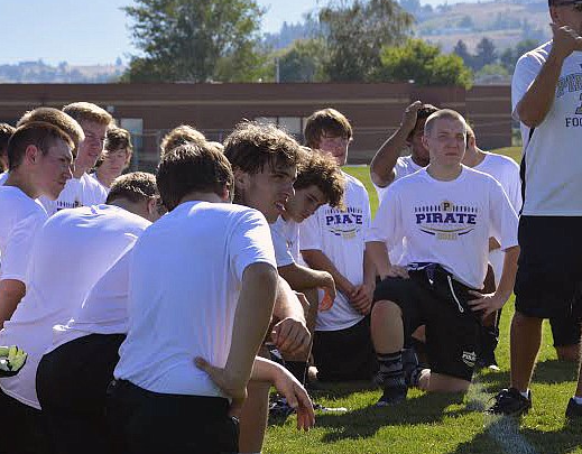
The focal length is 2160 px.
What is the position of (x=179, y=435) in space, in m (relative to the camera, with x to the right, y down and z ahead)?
(-0.39, 0.73, 7.58)

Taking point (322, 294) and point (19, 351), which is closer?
point (19, 351)

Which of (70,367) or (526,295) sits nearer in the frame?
(70,367)

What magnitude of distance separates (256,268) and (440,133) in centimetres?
819

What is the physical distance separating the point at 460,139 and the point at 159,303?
321 inches

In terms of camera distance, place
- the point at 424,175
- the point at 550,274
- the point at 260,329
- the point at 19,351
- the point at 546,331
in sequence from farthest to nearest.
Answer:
the point at 546,331, the point at 424,175, the point at 550,274, the point at 19,351, the point at 260,329

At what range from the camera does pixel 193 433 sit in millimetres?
7581

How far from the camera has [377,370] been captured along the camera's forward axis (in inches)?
667

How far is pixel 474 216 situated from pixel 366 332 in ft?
5.29

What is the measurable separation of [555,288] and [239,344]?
19.5 feet

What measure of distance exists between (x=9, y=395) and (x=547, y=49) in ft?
15.3

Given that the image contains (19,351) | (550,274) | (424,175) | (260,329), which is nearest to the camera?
(260,329)

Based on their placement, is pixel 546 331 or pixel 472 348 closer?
pixel 472 348

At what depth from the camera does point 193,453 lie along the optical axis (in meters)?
7.58

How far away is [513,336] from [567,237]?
2.57 feet

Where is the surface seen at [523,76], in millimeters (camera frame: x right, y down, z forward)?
(1453, -940, 13516)

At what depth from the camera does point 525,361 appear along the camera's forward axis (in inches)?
534

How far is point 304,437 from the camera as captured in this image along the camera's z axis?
13.0 meters

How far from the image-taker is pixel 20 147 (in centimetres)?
1172

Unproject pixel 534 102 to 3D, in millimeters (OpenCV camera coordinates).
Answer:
(1464, -749, 12994)

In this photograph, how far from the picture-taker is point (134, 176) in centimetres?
1055

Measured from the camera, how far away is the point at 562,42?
1266 cm

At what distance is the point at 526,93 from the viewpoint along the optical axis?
13068 millimetres
